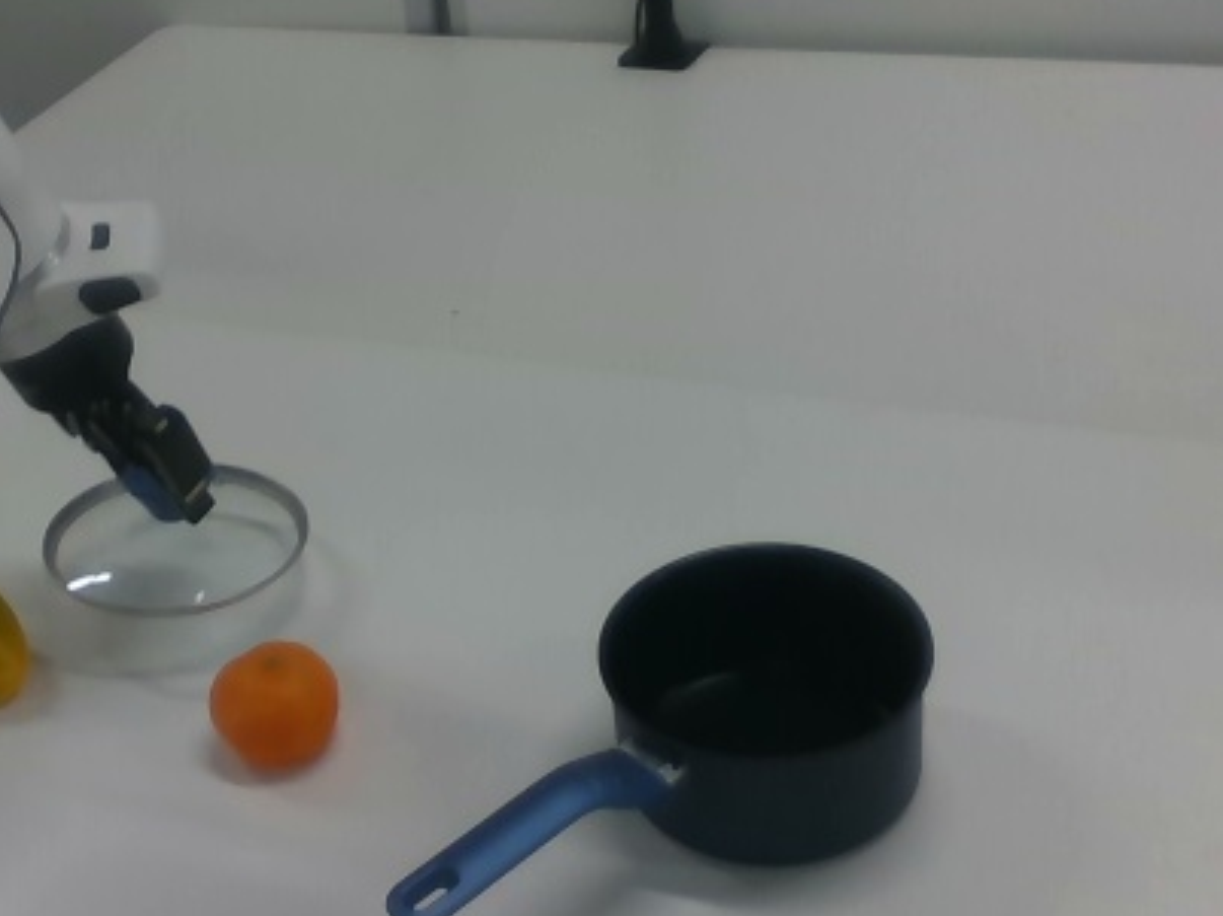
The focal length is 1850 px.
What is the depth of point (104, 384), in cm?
106.4
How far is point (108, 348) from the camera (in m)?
1.059
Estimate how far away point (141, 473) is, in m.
1.198
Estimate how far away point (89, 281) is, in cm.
100.2
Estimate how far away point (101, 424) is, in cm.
109.5
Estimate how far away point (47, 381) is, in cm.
105.0
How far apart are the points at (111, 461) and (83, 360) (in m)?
0.140
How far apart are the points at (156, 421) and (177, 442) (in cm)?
2.3
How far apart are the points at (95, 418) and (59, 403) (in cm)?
3.7
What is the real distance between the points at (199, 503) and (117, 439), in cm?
7.1
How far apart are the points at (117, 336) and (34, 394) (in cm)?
5.7
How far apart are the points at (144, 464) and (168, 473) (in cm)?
2.9
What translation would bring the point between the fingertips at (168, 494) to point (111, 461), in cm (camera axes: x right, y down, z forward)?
-3.7, -2.1, -0.2
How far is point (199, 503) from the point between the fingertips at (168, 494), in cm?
4.7
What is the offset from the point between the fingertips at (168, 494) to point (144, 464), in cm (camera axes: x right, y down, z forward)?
-0.6, -2.0, -7.0
